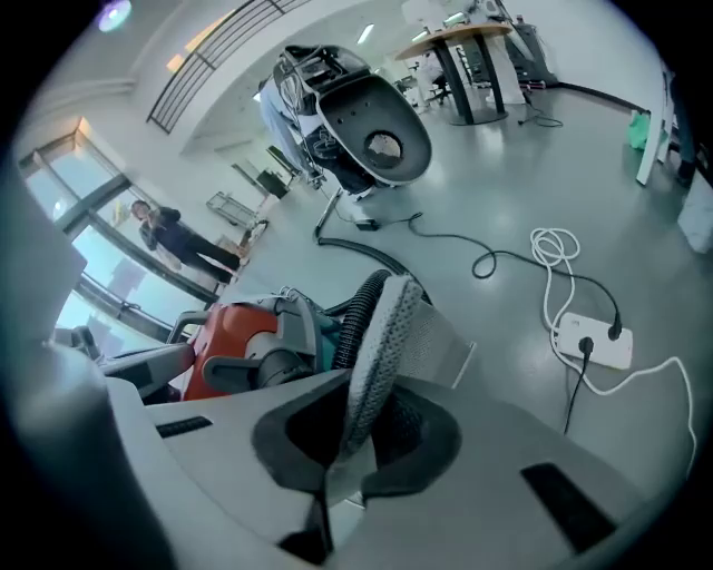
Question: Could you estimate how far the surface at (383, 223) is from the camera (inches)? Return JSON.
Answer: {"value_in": 30.3}

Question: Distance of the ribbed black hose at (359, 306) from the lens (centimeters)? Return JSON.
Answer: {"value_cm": 21.3}

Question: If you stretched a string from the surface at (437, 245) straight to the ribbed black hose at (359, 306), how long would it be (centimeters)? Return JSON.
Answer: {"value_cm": 45.6}

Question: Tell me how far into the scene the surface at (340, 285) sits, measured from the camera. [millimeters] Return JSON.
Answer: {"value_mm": 719}

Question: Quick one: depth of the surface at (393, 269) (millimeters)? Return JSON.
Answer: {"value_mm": 564}

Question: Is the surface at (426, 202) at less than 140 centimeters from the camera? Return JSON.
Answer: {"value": true}

